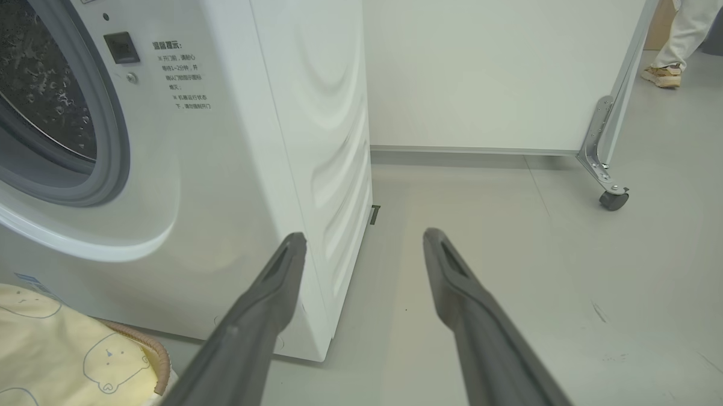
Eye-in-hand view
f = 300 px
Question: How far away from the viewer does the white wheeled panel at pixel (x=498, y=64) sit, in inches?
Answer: 28.8 inches

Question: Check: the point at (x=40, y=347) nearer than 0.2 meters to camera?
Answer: no

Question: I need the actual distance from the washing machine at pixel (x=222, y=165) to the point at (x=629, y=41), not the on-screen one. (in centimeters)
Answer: 91.8 centimeters

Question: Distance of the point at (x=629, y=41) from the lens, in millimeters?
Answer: 662 millimeters

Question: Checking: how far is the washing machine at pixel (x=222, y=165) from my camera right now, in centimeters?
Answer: 25.0 centimeters

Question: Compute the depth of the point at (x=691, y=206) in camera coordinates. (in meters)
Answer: 0.706 meters

